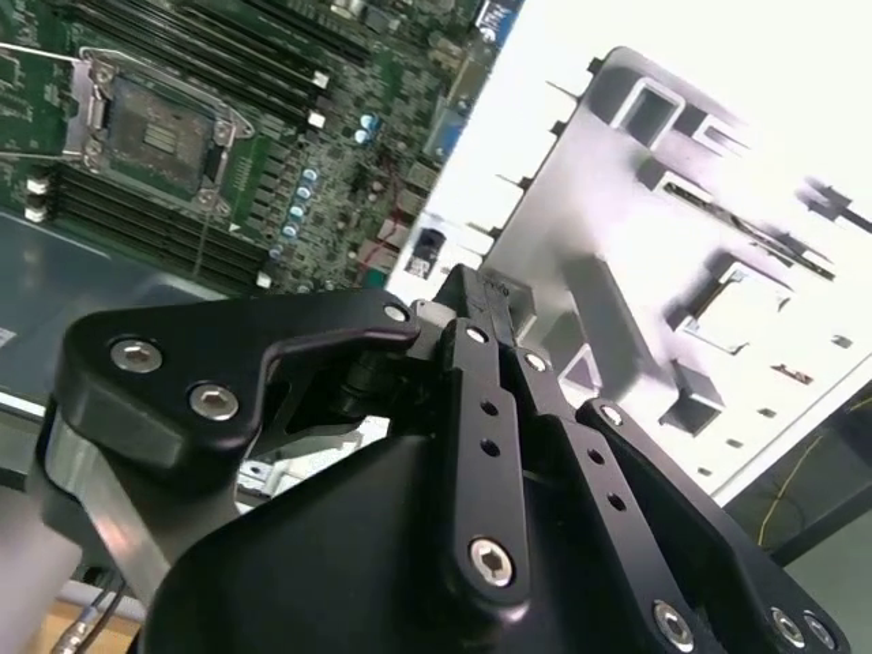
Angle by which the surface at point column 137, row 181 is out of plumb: 87 deg
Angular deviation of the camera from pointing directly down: 33 deg
